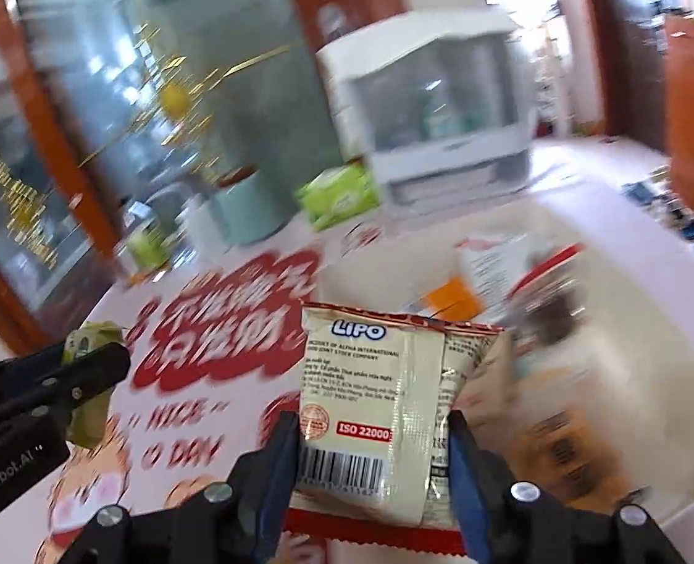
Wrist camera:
Along the camera's viewing axis, the spot at (296, 265) is 58.8 centimeters out.
The camera sees the cream LIPO snack packet near (381, 409) at a depth of 10.8 centimeters.
Looking through the camera, the white snack bin near (678, 391) is about 17.5 centimeters away.
Measured from the camera, the spot at (321, 163) is 75.7 centimeters away.
The spot at (336, 102) is at a depth of 61.4 centimeters.
The camera is separated from the spot at (57, 319) by 132.4 centimeters.
The spot at (81, 512) has a depth from the camera of 31.3 centimeters.
The spot at (136, 44) appears at a camera distance of 59.1 centimeters.
